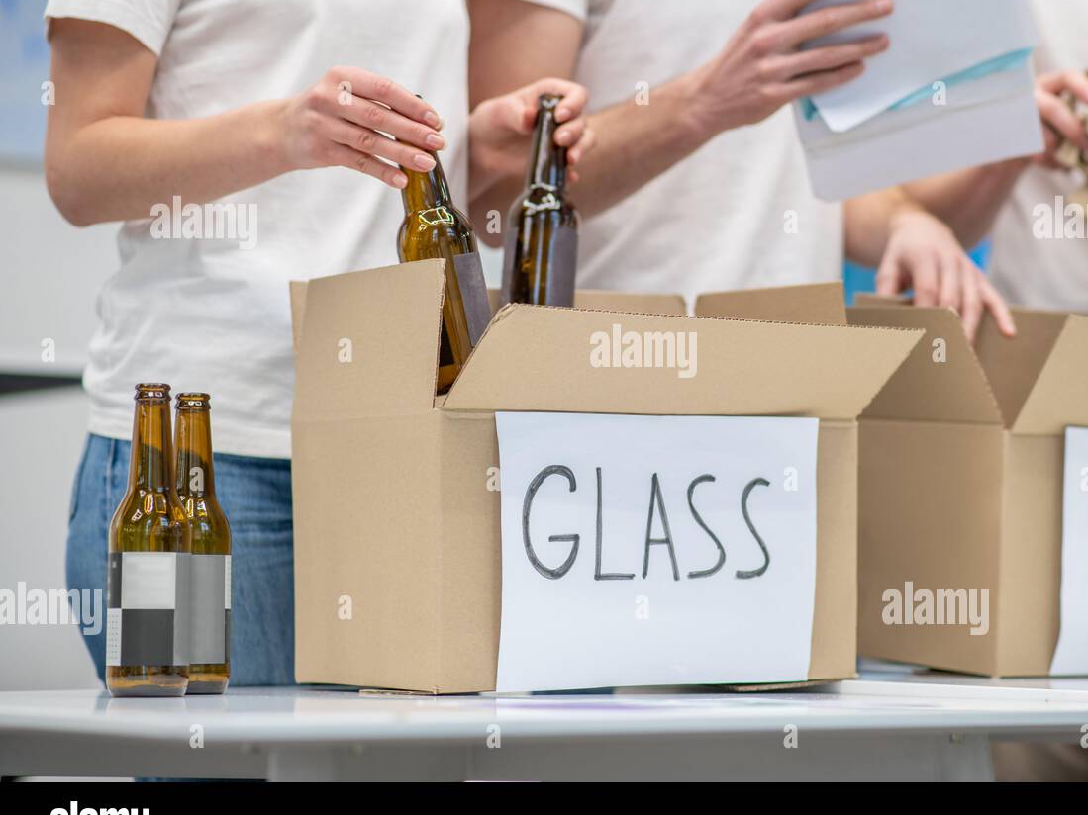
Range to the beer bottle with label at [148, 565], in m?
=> 1.54 metres
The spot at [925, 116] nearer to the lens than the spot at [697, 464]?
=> nope
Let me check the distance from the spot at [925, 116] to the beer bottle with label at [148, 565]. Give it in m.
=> 0.81 metres
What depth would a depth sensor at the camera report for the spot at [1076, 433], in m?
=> 1.82 metres
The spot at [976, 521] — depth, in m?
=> 1.83 metres
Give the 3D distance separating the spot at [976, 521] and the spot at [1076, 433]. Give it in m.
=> 0.11 metres
